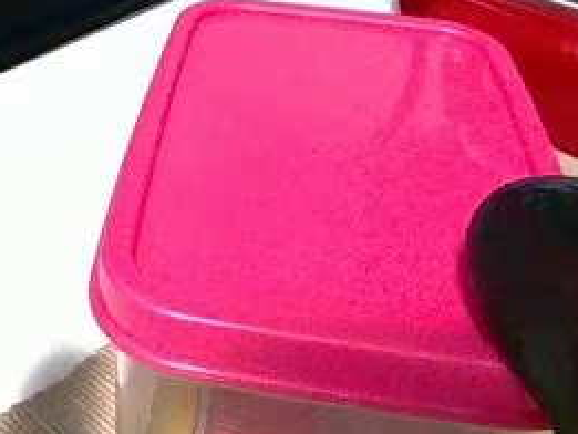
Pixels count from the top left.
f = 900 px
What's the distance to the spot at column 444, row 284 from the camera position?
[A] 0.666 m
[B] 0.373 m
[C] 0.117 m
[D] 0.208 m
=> C
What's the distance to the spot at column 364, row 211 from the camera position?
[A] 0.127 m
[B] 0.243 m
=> A
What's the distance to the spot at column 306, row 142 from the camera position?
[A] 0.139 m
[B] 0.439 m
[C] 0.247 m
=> A
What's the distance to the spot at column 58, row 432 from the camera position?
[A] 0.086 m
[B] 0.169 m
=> B
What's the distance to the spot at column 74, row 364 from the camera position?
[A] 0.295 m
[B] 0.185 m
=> B
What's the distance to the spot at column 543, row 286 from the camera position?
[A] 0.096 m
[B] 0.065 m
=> A
